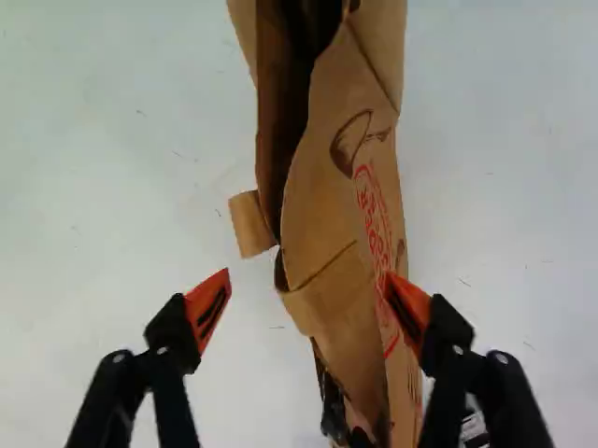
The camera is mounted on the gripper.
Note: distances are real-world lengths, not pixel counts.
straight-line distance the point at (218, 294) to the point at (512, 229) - 17.4 inches
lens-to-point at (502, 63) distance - 11.6 inches
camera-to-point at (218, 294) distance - 6.2 inches
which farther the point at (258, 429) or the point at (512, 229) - The point at (258, 429)
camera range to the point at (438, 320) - 4.9 inches
